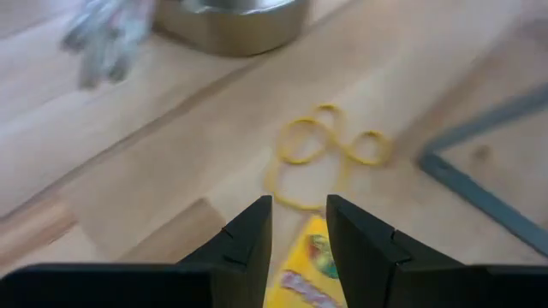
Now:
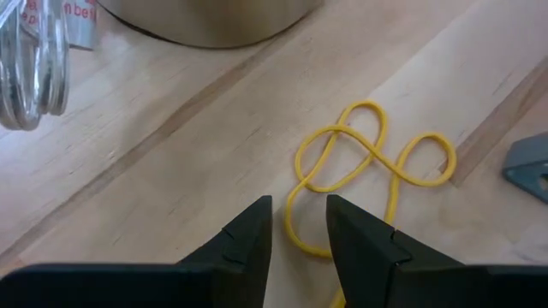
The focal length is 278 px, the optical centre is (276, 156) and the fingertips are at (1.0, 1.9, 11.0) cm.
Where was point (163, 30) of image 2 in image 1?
[188, 34]
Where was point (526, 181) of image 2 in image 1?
[432, 170]
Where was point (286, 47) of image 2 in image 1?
[270, 61]
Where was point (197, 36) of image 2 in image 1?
[209, 42]
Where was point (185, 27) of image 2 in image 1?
[202, 34]
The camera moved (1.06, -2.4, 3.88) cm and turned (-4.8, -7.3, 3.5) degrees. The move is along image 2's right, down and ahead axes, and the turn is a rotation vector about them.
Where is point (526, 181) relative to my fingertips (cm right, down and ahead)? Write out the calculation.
In image 1: (432, 170)
Lens distortion: small
Without the rotation = (432, 170) rotated by (4.8, 7.3, -3.5) degrees = (482, 135)
Parallax in y = 135 − 181 = -46 px
Pixels from centre = 135 − 156 = -21 px
Depth = (focal length × move down − pixels from centre × move ahead) / parallax = (278 × (-2.4) − (-21) × 3.88) / (-46) = (-667.2 − (-81.48)) / (-46) = -585.72 / (-46) = 12.7 cm
Right of the camera ≈ 11.6 cm
Down from the camera ≈ 1.2 cm
From the fingertips = (right, down, depth) − fingertips = (11.6, 1.2, 12.7) − (1.0, 1.9, 11.0) = (10.6, -0.7, 1.7) cm
Between the fingers? no
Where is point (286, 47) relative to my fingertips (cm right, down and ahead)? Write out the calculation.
In image 1: (270, 61)
Lens distortion: small
Without the rotation = (270, 61) rotated by (4.8, 7.3, -3.5) degrees = (299, 33)
Parallax in y = 33 − 47 = -14 px
Pixels from centre = 33 − 156 = -123 px
Depth = (focal length × move down − pixels from centre × move ahead) / parallax = (278 × (-2.4) − (-123) × 3.88) / (-14) = (-667.2 − (-477.24)) / (-14) = -189.96 / (-14) = 13.6 cm
Right of the camera = (x − centre x) × depth / focal length = (286 − 276) × 13.6 / 278 = 0.5 cm
Down from the camera = (y − centre y) × depth / focal length = (47 − 156) × 13.6 / 278 = -5.3 cm
From the fingertips = (right, down, depth) − fingertips = (0.5, -5.3, 13.6) − (1.0, 1.9, 11.0) = (-0.5, -7.2, 2.6) cm
Between the fingers? no
